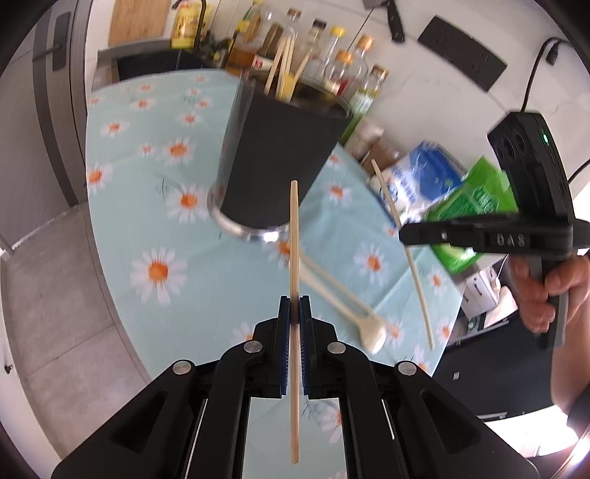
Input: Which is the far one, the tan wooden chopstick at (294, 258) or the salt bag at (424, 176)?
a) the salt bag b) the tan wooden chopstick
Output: a
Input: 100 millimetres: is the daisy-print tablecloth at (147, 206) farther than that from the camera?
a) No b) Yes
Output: b
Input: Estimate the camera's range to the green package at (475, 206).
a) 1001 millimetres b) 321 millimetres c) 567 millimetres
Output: b
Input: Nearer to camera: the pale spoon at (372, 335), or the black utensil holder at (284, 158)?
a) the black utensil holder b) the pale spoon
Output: a
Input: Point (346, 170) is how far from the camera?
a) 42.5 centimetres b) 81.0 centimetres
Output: a
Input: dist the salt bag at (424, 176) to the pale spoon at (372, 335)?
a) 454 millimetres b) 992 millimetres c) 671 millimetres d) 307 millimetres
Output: d
